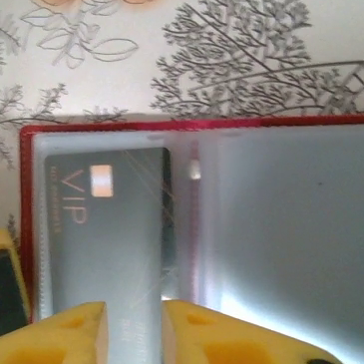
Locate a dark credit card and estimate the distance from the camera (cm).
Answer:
[107, 231], 13.6 cm

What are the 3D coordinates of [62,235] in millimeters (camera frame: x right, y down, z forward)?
(-46, 21, 147)

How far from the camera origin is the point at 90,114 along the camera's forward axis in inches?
5.83

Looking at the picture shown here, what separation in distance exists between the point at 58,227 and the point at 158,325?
5.3cm

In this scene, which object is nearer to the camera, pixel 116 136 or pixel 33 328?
pixel 33 328

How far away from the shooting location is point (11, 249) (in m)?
0.138

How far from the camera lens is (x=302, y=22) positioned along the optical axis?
0.113 meters

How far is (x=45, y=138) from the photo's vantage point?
0.510 ft

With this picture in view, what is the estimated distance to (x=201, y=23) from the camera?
0.414 feet

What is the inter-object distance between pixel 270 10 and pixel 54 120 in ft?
0.301

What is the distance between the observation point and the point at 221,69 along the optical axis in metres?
0.124

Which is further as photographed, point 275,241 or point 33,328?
point 275,241

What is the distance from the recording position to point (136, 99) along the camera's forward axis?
138 mm

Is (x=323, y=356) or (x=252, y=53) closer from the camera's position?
(x=323, y=356)

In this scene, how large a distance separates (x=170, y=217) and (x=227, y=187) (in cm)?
2.1

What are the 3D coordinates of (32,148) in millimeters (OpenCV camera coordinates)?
(-65, -15, 161)

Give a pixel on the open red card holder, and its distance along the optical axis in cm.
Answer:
(227, 122), 12.4 cm

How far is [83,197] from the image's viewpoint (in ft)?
0.461

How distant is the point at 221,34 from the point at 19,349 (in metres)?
0.104
